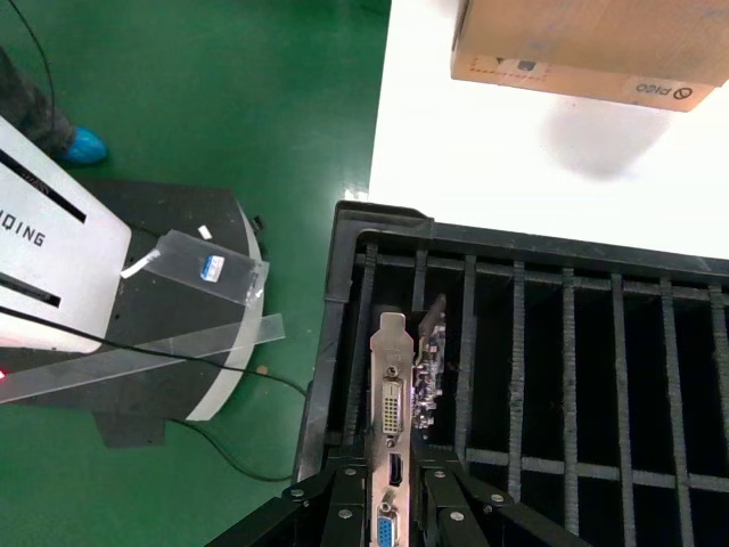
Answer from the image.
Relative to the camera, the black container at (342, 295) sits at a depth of 0.315 m.
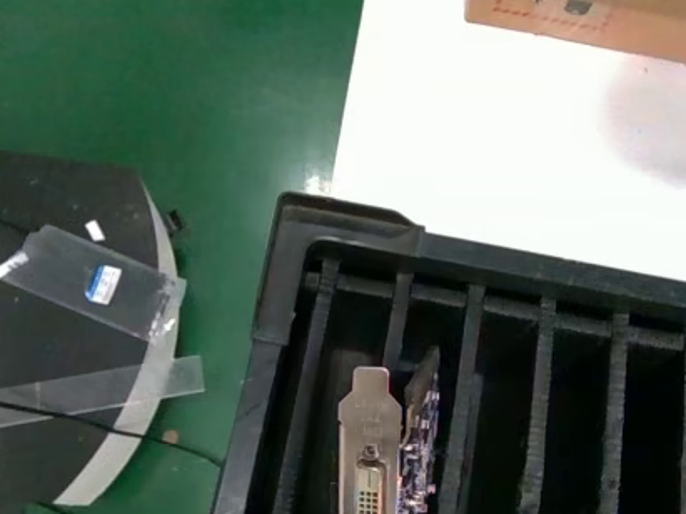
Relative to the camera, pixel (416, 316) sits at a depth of 0.349 m.
